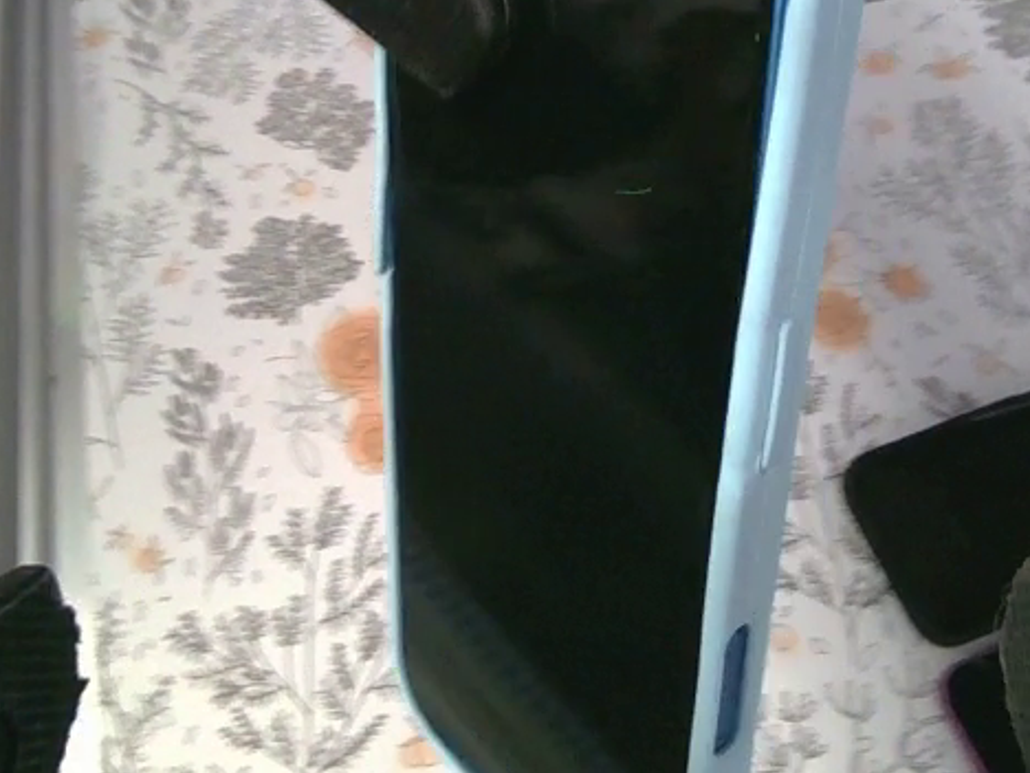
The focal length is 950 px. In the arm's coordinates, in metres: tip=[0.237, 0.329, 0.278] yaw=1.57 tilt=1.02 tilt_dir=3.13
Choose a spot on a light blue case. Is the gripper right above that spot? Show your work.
Light blue case: pixel (817, 38)
Going straight down, the gripper lands at: (547, 710)
Error right in the image ≈ 0.026 m
Error up in the image ≈ 0.046 m
Image right, in the arm's axes = (cos(yaw), sin(yaw)) = (cos(1.57), sin(1.57)) = (0.001, 1.000)
Image up, in the arm's axes = (-sin(yaw), cos(yaw)) = (-1.000, 0.001)
Move = error right × image right + error up × image up = 0.026 × (0.001, 1.000) + 0.046 × (-1.000, 0.001) = (-0.046, 0.026) m
Goal = tip + move = (0.237, 0.329) + (-0.046, 0.026) = (0.191, 0.355) m
Distance to move = √((-0.046)² + 0.026²) = 0.053 m
Lined up (within 0.02 m)? 0.053 ≥ 0.02, so no
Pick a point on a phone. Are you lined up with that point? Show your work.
Phone: pixel (610, 186)
Going straight down, the gripper lands at: (547, 710)
Error right in the image ≈ 0.008 m
Error up in the image ≈ 0.048 m
Image right, in the arm's axes = (cos(yaw), sin(yaw)) = (cos(1.57), sin(1.57)) = (0.001, 1.000)
Image up, in the arm's axes = (-sin(yaw), cos(yaw)) = (-1.000, 0.001)
Move = error right × image right + error up × image up = 0.008 × (0.001, 1.000) + 0.048 × (-1.000, 0.001) = (-0.048, 0.008) m
Goal = tip + move = (0.237, 0.329) + (-0.048, 0.008) = (0.189, 0.337) m
Distance to move = √((-0.048)² + 0.008²) = 0.049 m
Lined up (within 0.02 m)? 0.049 ≥ 0.02, so no
